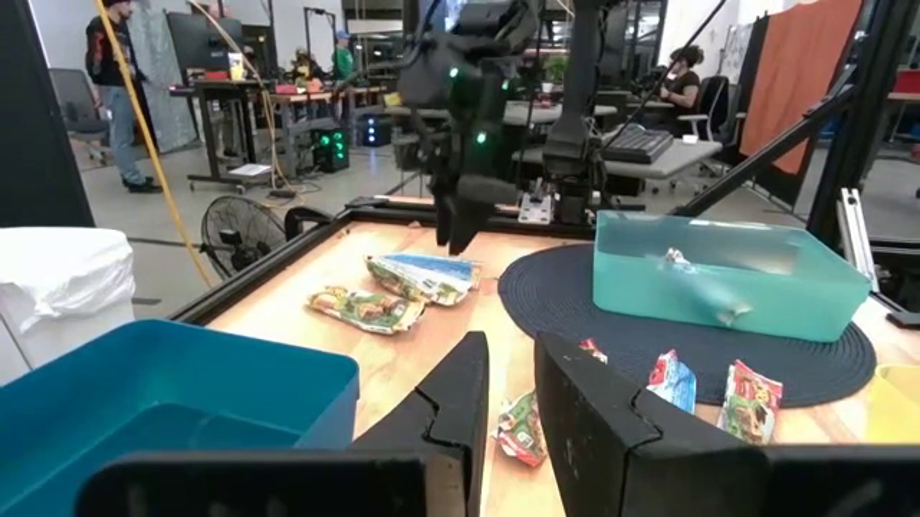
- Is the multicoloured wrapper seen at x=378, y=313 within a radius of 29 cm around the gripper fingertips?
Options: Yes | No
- No
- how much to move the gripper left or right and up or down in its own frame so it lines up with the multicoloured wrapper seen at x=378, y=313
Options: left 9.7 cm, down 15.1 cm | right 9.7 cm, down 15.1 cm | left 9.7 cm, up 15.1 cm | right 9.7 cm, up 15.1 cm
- left 9.7 cm, down 15.1 cm
